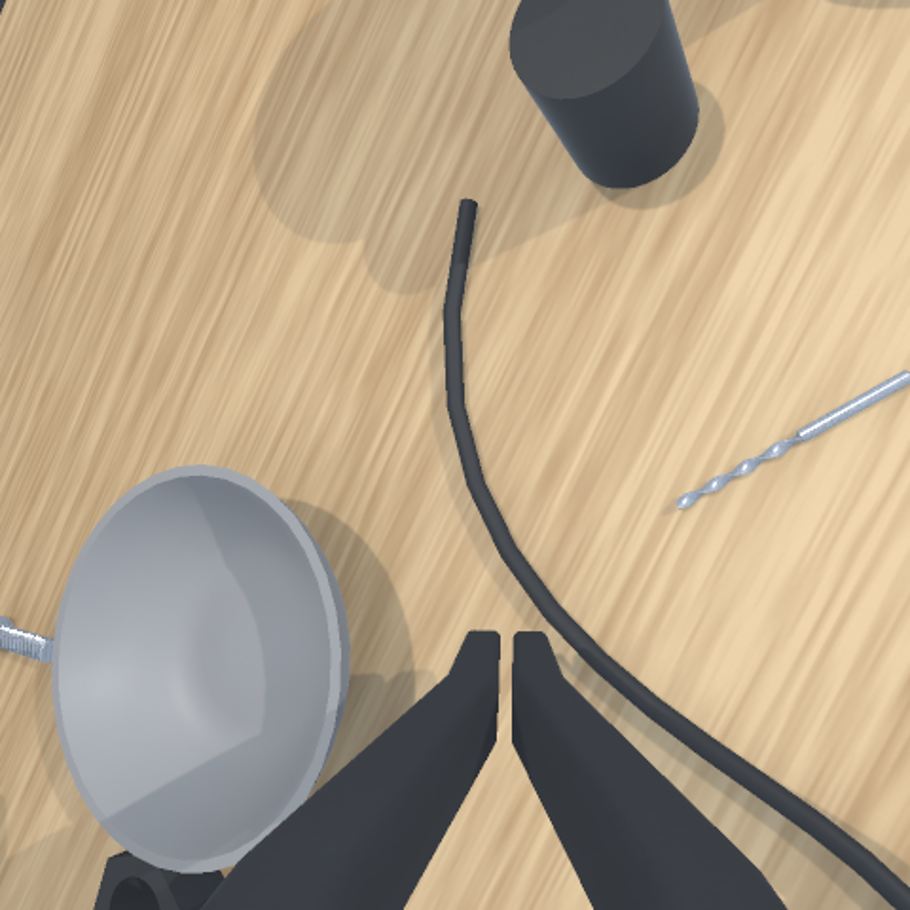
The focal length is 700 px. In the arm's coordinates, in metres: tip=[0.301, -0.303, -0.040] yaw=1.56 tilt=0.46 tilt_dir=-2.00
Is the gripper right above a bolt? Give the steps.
Bolt: pixel (10, 637)
Spot straight below the gripper: (554, 647)
Error right in the picture ≈ -0.201 m
Error up in the picture ≈ -0.012 m
Picture right, in the arm's axes = (cos(yaw), sin(yaw)) = (cos(1.56), sin(1.56)) = (0.011, 1.000)
Picture up, in the arm's axes = (-sin(yaw), cos(yaw)) = (-1.000, 0.011)
Move = error right × picture right + error up × picture up = -0.201 × (0.011, 1.000) + (-0.012) × (-1.000, 0.011) = (0.010, -0.201) m
Target = tip + move = (0.301, -0.303) + (0.010, -0.201) = (0.311, -0.504) m
Length of the move = √(0.010² + (-0.201)²) = 0.201 m
Lined up (within 0.02 m)? 0.201 ≥ 0.02, so no
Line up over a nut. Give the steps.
Nut: pixel (165, 884)
Spot straight below the gripper: (554, 647)
Error right in the picture ≈ -0.108 m
Error up in the picture ≈ -0.071 m
Picture right, in the arm's axes = (cos(yaw), sin(yaw)) = (cos(1.56), sin(1.56)) = (0.011, 1.000)
Picture up, in the arm's axes = (-sin(yaw), cos(yaw)) = (-1.000, 0.011)
Move = error right × picture right + error up × picture up = -0.108 × (0.011, 1.000) + (-0.071) × (-1.000, 0.011) = (0.070, -0.109) m
Target = tip + move = (0.301, -0.303) + (0.070, -0.109) = (0.371, -0.412) m
Length of the move = √(0.070² + (-0.109)²) = 0.130 m
Lined up before the move (within 0.02 m)? 0.130 ≥ 0.02, so no
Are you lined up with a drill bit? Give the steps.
Drill bit: pixel (804, 435)
Spot straight below the gripper: (554, 647)
Error right in the picture ≈ 0.059 m
Error up in the picture ≈ 0.051 m
Picture right, in the arm's axes = (cos(yaw), sin(yaw)) = (cos(1.56), sin(1.56)) = (0.011, 1.000)
Picture up, in the arm's axes = (-sin(yaw), cos(yaw)) = (-1.000, 0.011)
Move = error right × picture right + error up × picture up = 0.059 × (0.011, 1.000) + 0.051 × (-1.000, 0.011) = (-0.050, 0.060) m
Target = tip + move = (0.301, -0.303) + (-0.050, 0.060) = (0.251, -0.243) m
Length of the move = √((-0.050)² + 0.060²) = 0.078 m
Lined up (within 0.02 m)? 0.078 ≥ 0.02, so no
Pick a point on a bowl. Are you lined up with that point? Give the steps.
Bowl: pixel (198, 668)
Spot straight below the gripper: (554, 647)
Error right in the picture ≈ -0.116 m
Error up in the picture ≈ -0.015 m
Picture right, in the arm's axes = (cos(yaw), sin(yaw)) = (cos(1.56), sin(1.56)) = (0.011, 1.000)
Picture up, in the arm's axes = (-sin(yaw), cos(yaw)) = (-1.000, 0.011)
Move = error right × picture right + error up × picture up = -0.116 × (0.011, 1.000) + (-0.015) × (-1.000, 0.011) = (0.014, -0.116) m
Target = tip + move = (0.301, -0.303) + (0.014, -0.116) = (0.315, -0.419) m
Length of the move = √(0.014² + (-0.116)²) = 0.117 m
Lined up (within 0.02 m)? 0.117 ≥ 0.02, so no
